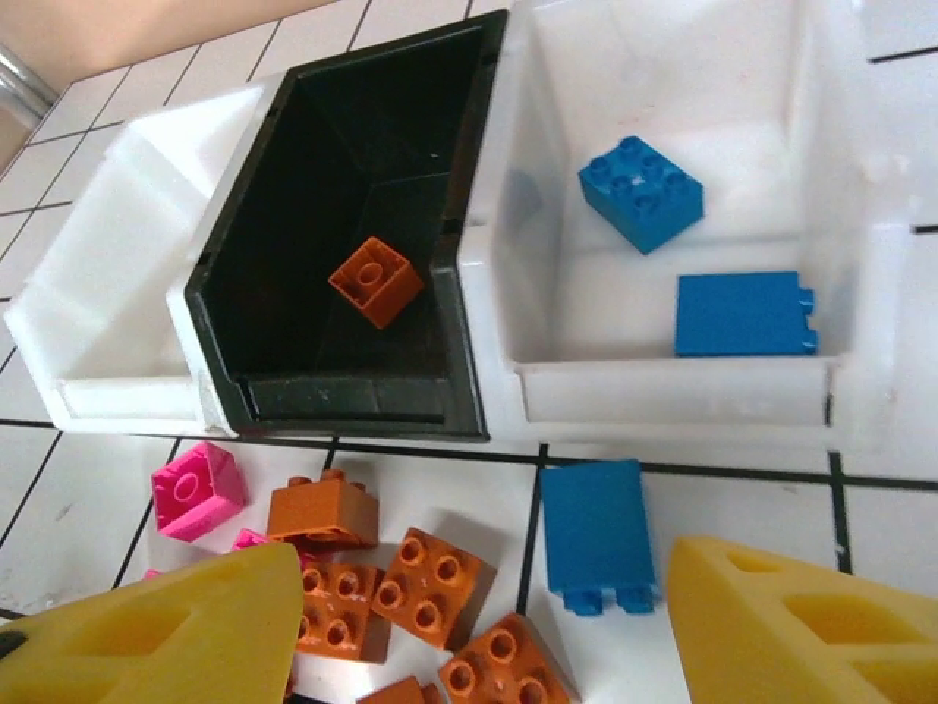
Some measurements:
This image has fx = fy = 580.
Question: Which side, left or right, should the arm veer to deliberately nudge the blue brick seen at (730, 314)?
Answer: right

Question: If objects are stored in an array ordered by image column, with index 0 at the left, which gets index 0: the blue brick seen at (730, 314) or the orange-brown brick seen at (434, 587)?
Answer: the orange-brown brick

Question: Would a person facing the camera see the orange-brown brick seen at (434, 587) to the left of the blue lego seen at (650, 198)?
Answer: no

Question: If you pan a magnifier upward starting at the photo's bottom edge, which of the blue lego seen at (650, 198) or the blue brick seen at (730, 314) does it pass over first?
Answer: the blue brick

